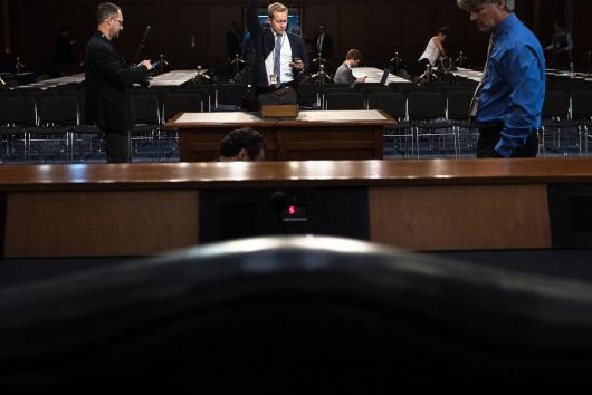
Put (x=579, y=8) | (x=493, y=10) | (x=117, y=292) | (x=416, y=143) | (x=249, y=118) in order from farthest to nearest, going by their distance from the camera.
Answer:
(x=579, y=8)
(x=416, y=143)
(x=249, y=118)
(x=493, y=10)
(x=117, y=292)

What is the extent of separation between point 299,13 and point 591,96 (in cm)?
1128

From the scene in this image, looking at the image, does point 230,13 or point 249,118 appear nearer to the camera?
point 249,118

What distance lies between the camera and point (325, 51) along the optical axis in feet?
56.7

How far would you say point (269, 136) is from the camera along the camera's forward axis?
5.47 m

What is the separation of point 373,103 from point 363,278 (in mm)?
8120

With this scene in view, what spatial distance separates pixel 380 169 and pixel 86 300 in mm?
1716

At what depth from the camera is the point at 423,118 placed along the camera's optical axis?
337 inches

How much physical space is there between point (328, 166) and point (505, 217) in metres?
0.49

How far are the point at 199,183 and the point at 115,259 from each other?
281mm

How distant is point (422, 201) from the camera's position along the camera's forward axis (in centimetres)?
198

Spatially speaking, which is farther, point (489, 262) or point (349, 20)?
point (349, 20)

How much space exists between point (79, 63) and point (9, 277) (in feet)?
58.4

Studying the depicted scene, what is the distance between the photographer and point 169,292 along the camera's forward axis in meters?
0.43

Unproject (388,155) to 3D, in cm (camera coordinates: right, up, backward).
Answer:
(107, 49, -896)

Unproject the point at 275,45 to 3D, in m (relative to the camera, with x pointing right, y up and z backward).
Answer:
(-0.16, 1.20, -6.02)

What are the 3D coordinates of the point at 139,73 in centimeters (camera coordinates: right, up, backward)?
(-112, 89, -545)

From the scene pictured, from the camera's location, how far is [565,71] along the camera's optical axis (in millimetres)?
14456

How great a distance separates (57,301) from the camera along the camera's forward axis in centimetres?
45

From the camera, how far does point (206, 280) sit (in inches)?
16.8

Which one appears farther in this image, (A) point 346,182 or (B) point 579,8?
(B) point 579,8

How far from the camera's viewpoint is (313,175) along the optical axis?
78.5 inches

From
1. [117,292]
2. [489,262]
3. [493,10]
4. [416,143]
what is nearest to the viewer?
[117,292]
